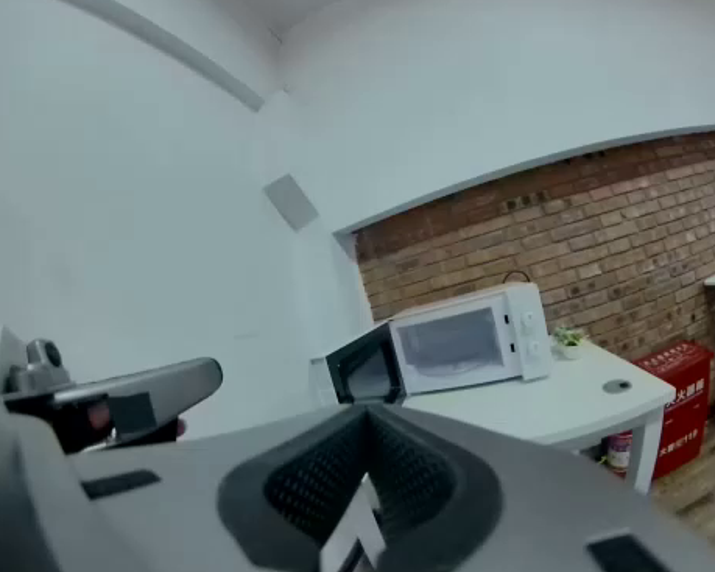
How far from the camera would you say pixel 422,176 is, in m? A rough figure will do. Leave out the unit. 0.84
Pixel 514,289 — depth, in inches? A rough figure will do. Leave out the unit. 20
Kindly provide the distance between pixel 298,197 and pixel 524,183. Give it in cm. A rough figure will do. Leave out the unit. 94
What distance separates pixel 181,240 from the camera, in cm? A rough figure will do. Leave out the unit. 56
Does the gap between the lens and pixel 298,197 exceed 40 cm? Yes
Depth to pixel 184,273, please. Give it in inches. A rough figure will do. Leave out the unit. 22
